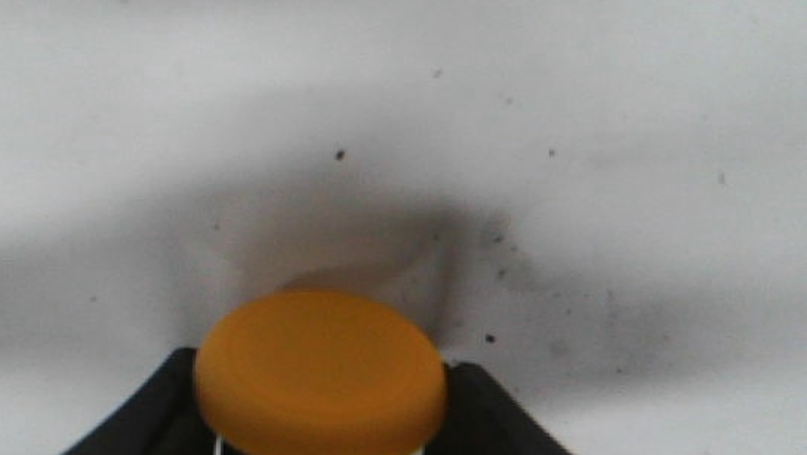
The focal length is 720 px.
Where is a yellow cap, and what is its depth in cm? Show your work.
Pixel: (319, 383)
Opposite edges: (196, 383), (444, 383)
Size in pixels = 444 - 196 = 248 px
True size ≈ 3.6 cm
Distance from the camera = focal length × true size / size in pixels = 720 × 3.6 / 248 = 10.5 cm
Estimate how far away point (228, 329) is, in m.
0.110
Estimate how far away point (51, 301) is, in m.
0.122
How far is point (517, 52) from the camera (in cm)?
11.0
